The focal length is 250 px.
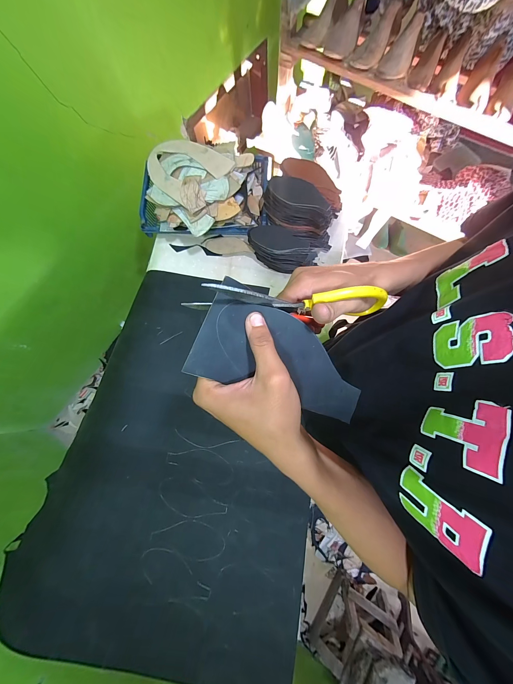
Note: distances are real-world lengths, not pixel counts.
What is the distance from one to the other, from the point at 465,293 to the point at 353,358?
0.495 feet

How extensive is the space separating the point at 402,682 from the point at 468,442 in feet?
3.583

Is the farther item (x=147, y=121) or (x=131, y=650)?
(x=147, y=121)

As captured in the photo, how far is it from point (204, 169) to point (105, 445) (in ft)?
2.539

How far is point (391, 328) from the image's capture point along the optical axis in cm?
29.3

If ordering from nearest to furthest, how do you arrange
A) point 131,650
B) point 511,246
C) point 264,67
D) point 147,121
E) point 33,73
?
point 511,246 → point 131,650 → point 33,73 → point 147,121 → point 264,67

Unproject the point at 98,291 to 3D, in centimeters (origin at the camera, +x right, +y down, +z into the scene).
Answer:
(-73.3, -24.2, 119.2)

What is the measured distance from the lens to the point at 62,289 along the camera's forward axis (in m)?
1.043

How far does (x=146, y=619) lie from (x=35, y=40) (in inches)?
53.34

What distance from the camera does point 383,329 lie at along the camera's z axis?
0.310 meters

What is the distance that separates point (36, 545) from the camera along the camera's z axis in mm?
592

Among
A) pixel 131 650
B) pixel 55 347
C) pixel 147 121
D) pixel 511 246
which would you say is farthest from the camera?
pixel 55 347

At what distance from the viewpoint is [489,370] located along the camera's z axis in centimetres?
17.6

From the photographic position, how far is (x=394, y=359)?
275 millimetres

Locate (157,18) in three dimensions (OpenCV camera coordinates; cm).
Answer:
(-34.8, -115.7, 89.9)

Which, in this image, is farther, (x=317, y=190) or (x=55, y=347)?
(x=55, y=347)

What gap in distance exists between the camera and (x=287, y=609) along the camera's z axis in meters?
0.552

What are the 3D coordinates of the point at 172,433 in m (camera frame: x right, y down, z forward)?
(-0.218, 0.241, 0.669)

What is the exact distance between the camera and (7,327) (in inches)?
36.62

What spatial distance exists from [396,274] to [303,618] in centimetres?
155.8

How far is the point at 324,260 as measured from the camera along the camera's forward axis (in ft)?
2.562

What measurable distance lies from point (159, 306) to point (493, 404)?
73.6 centimetres
